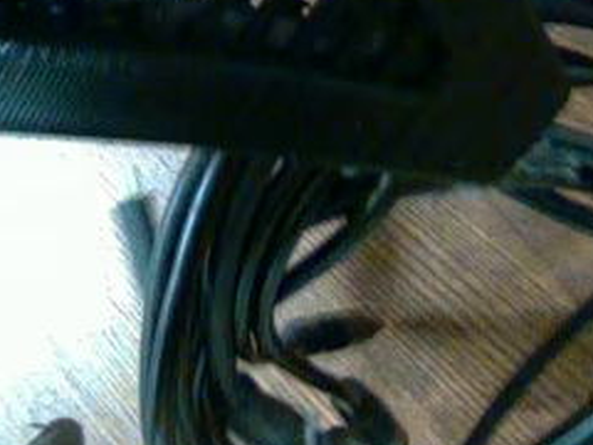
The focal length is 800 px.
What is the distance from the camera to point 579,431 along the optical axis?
0.167 m

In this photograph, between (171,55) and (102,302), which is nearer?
(171,55)

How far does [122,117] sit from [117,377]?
160 mm

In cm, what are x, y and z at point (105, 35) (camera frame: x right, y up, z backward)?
(-1.7, 1.7, -7.0)

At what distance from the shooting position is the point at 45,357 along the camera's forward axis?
0.233 metres

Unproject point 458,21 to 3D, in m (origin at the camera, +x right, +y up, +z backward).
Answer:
(0.016, 0.020, -0.081)

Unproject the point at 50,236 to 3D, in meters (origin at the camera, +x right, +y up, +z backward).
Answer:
(-0.074, -0.004, -0.234)

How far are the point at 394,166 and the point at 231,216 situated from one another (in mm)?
35

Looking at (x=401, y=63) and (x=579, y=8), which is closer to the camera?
(x=401, y=63)

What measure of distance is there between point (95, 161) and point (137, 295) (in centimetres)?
4.1

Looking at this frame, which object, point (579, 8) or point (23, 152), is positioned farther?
point (23, 152)

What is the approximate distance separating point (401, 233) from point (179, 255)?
0.082 meters

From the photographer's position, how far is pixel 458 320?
7.14 inches

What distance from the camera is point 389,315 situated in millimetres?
188

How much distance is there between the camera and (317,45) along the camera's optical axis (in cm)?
8.1

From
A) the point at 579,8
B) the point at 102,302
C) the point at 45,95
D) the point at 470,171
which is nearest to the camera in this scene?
the point at 45,95

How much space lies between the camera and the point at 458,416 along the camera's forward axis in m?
0.181

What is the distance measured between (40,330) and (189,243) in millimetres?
136

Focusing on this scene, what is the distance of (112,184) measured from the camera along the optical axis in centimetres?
22.5

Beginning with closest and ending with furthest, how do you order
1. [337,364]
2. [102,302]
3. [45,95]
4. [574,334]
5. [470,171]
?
1. [45,95]
2. [470,171]
3. [574,334]
4. [337,364]
5. [102,302]

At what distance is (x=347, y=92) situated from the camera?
8.1 centimetres

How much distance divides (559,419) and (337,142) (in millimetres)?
111

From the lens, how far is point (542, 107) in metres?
0.090
